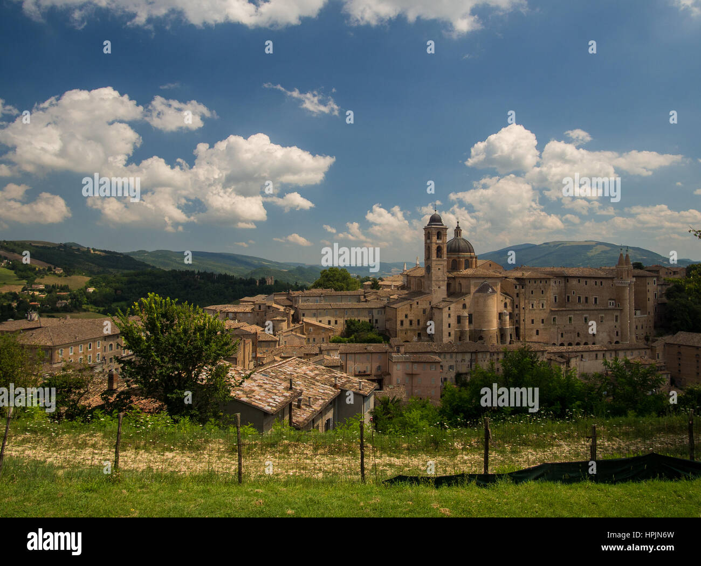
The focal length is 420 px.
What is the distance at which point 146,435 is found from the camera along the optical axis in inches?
425

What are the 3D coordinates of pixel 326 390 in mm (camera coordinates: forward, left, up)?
(18578, 1059, -4722)

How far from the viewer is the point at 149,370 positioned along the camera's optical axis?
1380cm

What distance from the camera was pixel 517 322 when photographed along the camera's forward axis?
60.0 meters

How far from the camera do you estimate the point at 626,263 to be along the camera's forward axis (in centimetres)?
6419

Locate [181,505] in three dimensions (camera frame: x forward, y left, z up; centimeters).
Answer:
(698, 279, -370)

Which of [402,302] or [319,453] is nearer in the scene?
[319,453]

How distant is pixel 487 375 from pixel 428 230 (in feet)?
127

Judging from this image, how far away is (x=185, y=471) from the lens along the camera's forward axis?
8930 millimetres

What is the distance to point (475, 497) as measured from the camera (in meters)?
7.47

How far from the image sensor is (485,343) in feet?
170

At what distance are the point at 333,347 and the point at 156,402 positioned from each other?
34113mm

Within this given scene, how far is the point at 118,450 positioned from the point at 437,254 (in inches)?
2185

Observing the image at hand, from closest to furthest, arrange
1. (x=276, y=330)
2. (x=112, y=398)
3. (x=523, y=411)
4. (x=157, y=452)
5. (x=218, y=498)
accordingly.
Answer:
(x=218, y=498)
(x=157, y=452)
(x=112, y=398)
(x=523, y=411)
(x=276, y=330)

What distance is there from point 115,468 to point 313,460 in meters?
4.14

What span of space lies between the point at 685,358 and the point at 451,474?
58.2 meters

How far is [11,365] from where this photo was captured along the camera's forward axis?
1584 centimetres

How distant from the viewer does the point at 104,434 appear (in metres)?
11.0

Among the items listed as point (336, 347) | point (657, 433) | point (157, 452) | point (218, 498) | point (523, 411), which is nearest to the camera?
point (218, 498)

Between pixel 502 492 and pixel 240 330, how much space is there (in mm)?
43683

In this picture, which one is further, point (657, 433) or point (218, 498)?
point (657, 433)

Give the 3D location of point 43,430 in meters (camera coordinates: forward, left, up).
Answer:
(11.62, 8.47, -4.07)

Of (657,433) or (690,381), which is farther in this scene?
(690,381)
